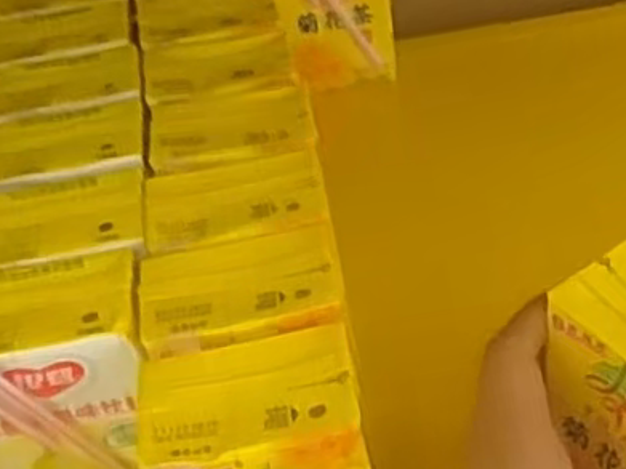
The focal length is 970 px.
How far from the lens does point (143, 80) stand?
0.427m

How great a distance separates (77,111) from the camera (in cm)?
41.6

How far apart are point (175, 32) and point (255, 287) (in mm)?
172

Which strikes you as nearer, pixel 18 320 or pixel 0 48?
pixel 18 320

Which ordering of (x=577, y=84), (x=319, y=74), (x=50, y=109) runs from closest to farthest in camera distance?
(x=50, y=109)
(x=319, y=74)
(x=577, y=84)

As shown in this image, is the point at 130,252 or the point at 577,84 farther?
the point at 577,84

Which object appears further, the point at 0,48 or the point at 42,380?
the point at 0,48

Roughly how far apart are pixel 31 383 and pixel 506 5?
1233 millimetres

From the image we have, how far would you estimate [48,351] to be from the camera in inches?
12.63

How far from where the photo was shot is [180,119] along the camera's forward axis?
401 mm

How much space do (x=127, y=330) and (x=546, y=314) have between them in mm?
134

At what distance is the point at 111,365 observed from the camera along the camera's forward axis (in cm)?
32.6

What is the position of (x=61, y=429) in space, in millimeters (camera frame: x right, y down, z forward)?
(-83, 66, 343)

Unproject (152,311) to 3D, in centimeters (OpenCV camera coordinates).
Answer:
(-5.0, 2.5, 32.3)

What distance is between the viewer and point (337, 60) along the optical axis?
0.568m

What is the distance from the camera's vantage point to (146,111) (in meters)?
0.409

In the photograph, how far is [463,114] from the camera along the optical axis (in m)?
0.644

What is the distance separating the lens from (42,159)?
0.393 meters

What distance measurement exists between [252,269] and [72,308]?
5.8 centimetres

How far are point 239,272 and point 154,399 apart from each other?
5.5 centimetres

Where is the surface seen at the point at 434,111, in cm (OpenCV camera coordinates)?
(8.1, -8.2, 64.5)

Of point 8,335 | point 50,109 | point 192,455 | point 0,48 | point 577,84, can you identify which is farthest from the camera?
point 577,84
